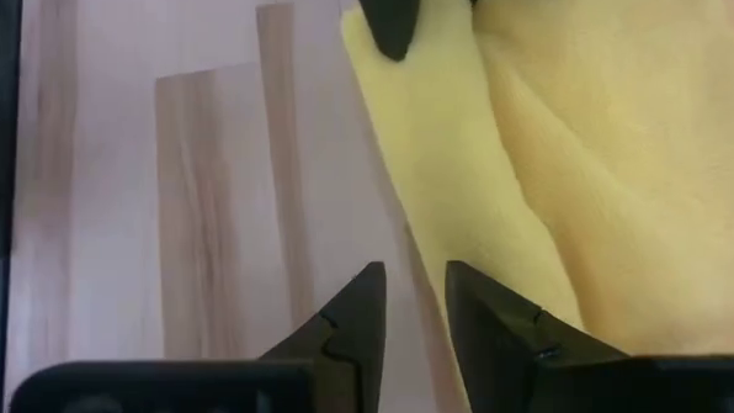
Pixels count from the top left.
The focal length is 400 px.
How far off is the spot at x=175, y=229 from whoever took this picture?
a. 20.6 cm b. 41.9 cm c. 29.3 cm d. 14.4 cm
d
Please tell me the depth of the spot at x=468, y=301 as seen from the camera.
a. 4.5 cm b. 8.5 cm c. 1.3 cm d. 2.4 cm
b
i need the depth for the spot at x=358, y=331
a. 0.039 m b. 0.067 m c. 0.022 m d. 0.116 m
b
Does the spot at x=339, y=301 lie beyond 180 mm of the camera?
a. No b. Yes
a
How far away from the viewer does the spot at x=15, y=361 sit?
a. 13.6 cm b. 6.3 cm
a
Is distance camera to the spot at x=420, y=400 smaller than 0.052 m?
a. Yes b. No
b
